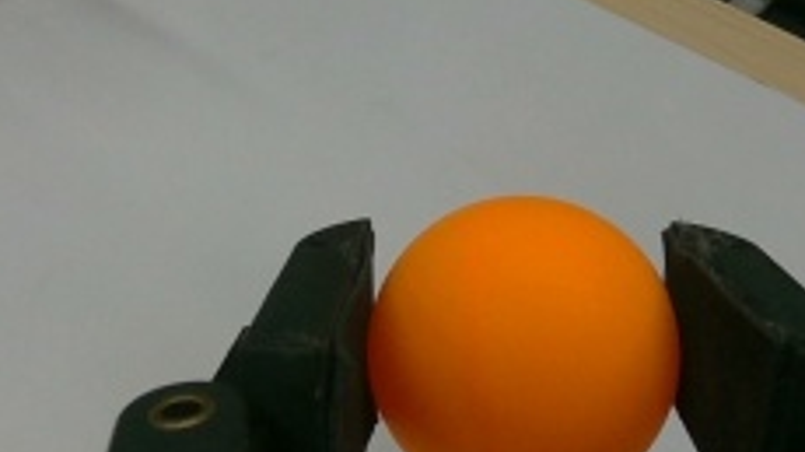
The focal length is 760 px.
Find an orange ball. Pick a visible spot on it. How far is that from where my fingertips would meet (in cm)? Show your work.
Where the fingertips would meet: pixel (517, 295), depth ≈ 11.2 cm
Orange ball: pixel (523, 345), depth ≈ 8.0 cm
Ahead = object depth - fingertip depth = 8.0 - 11.2 = -3.2 cm
Right of the fingertips ≈ -0.2 cm
Down from the fingertips ≈ 0.3 cm
Total distance = sqrt(ahead^2 + right^2 + down^2) = sqrt((-3.2)^2 + (-0.2)^2 + 0.3^2) = 3.2 cm
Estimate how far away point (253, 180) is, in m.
0.28
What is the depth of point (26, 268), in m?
0.24
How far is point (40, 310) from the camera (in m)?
0.23
